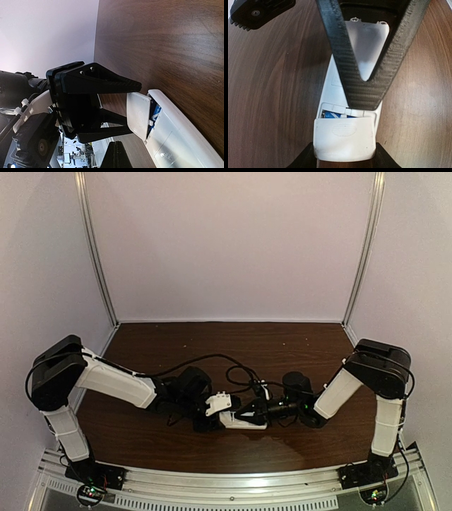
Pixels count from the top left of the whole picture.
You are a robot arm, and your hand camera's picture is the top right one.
The remote control seen at (333, 84) lies ahead of the gripper tips, along the gripper axis, by 3.0 centimeters.
The left-right offset of the remote control seen at (333, 84) with respect to the end effector is 0.9 centimeters to the left.
From the fingertips, the distance to the cover seen at (343, 138) comes to 1.7 centimeters.
In image space, the end effector points at the remote control seen at (333, 84) after moving up.
